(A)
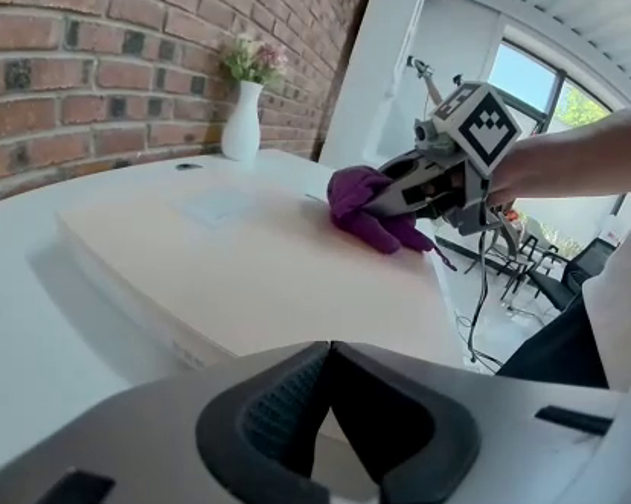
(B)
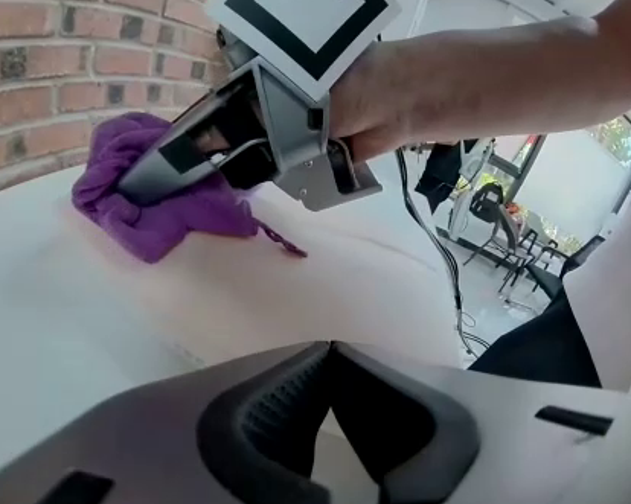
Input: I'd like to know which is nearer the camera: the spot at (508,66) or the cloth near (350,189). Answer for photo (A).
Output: Should be the cloth near (350,189).
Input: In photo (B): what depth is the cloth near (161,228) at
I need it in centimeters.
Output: Estimated at 15.0 centimetres.
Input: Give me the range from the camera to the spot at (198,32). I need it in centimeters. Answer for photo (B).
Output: Maybe 35.3 centimetres.
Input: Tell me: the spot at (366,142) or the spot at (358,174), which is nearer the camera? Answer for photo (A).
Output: The spot at (358,174), by the look of it.
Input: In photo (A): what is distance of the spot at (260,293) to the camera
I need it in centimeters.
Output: About 14.4 centimetres from the camera.
